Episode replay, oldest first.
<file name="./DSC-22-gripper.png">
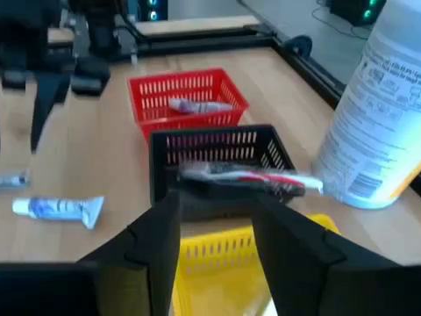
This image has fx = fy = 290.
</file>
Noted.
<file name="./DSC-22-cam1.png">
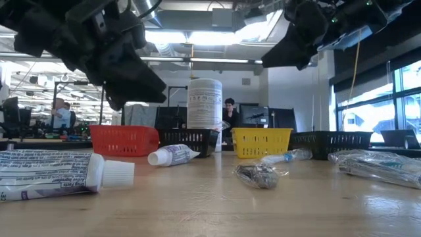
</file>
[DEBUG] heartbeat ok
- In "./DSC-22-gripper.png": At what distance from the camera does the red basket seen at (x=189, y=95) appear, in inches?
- 18.2 in.
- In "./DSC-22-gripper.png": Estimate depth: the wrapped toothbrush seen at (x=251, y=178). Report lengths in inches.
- 12.1 in.
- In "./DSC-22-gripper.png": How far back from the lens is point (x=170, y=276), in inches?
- 3.3 in.
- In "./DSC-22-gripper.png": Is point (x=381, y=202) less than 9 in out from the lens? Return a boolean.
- False
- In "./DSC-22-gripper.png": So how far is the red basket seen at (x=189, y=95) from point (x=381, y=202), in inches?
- 11.9 in.
